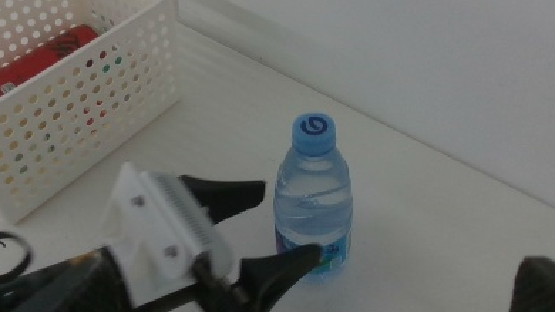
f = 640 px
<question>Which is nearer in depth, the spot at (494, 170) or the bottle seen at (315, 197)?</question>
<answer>bottle seen at (315, 197)</answer>
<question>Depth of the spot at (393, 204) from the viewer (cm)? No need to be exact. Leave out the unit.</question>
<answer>63</answer>
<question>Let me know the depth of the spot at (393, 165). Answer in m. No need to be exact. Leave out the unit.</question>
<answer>0.66</answer>
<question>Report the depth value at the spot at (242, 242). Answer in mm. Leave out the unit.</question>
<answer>594</answer>
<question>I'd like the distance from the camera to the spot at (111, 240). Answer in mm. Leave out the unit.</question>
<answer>413</answer>
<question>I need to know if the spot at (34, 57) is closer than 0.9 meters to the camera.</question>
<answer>Yep.</answer>
